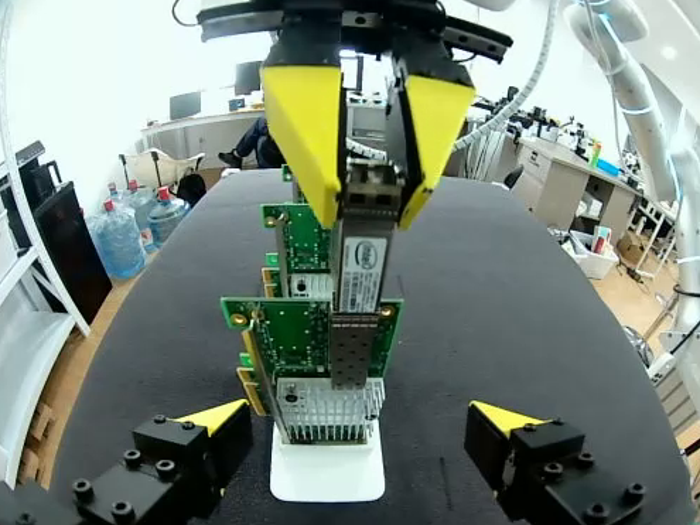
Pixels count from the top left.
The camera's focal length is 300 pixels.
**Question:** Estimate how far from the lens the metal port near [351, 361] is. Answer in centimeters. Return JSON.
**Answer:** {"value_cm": 10.5}

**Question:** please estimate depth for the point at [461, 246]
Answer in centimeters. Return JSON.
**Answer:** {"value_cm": 42.4}

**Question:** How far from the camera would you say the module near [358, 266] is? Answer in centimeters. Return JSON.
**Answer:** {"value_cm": 8.2}

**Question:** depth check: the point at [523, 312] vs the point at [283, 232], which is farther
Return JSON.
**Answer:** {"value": "point at [523, 312]"}

